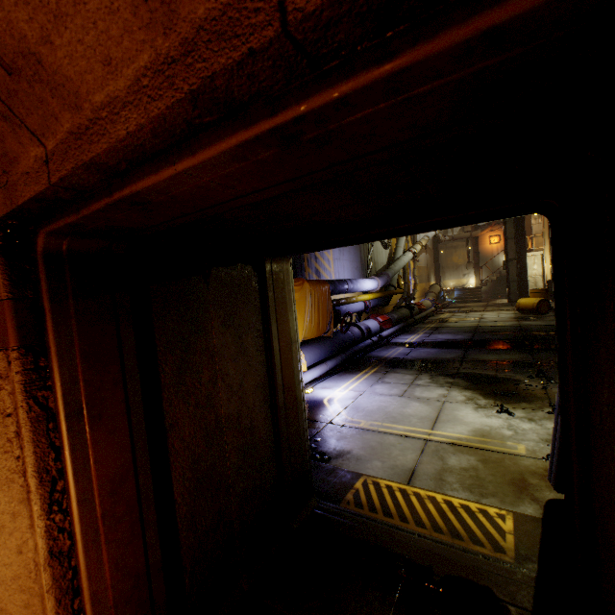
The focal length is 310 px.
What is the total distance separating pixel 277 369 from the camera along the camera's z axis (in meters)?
2.56

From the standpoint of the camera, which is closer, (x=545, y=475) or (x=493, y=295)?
(x=545, y=475)

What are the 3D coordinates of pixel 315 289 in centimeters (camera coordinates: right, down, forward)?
(22, -47, 820)

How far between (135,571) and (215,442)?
2.32 feet

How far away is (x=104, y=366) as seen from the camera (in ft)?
4.78

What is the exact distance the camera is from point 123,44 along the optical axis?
61cm

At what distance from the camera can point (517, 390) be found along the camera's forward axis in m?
5.52

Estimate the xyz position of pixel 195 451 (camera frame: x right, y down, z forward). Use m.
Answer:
(-0.70, 0.89, 1.91)

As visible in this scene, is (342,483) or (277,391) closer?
(277,391)

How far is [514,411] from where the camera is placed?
4.70 meters

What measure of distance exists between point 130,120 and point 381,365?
8.04 m

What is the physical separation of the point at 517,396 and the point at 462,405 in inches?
40.4

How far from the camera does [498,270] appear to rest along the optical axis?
27609mm

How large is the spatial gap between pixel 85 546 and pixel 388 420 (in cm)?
418

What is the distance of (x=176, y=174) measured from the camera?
796 mm

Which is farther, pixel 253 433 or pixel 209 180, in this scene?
pixel 253 433

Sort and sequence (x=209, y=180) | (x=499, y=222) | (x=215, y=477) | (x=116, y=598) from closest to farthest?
(x=209, y=180) → (x=116, y=598) → (x=215, y=477) → (x=499, y=222)

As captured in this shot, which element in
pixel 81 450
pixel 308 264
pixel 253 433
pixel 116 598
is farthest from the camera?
pixel 308 264

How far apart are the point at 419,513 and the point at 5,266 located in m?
3.34

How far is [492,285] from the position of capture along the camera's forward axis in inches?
1100

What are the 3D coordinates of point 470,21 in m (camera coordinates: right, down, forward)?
(0.22, -0.39, 0.42)

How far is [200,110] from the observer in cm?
62

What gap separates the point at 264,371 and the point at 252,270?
82 cm
